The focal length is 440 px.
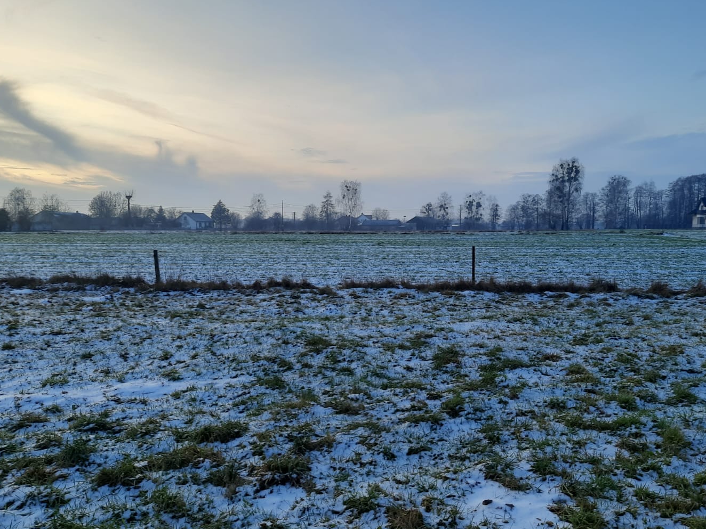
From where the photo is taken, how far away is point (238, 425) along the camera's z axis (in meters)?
5.37

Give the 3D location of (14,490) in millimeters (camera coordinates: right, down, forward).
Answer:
(-3233, 2170, 4259)

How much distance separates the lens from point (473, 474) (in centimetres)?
421

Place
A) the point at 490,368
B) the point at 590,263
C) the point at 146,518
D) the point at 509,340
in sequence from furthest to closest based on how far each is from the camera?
the point at 590,263 → the point at 509,340 → the point at 490,368 → the point at 146,518

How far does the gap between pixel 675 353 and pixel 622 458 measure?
412 cm

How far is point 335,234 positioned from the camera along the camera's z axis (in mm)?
77062

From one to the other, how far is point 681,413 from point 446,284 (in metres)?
10.1

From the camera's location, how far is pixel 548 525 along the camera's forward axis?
11.1 ft

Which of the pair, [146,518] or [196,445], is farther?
[196,445]

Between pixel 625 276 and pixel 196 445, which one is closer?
pixel 196 445

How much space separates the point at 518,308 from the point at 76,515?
10823 mm

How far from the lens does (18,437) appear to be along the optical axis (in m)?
5.35

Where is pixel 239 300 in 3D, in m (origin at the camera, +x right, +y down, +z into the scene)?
(-3.52, 1.14, 13.87)

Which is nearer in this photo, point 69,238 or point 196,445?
point 196,445

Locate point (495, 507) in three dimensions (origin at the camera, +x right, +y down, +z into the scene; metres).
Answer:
(1.23, 2.11, 3.67)

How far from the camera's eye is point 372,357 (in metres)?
7.76

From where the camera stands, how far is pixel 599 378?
6.43 metres

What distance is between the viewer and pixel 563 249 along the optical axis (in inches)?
1473

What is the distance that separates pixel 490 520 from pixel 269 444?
2530 millimetres

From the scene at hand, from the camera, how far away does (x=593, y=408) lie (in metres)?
5.49

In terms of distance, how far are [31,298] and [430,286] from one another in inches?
503

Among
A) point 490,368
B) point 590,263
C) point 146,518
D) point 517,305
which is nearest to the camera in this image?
point 146,518

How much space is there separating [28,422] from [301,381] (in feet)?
11.6
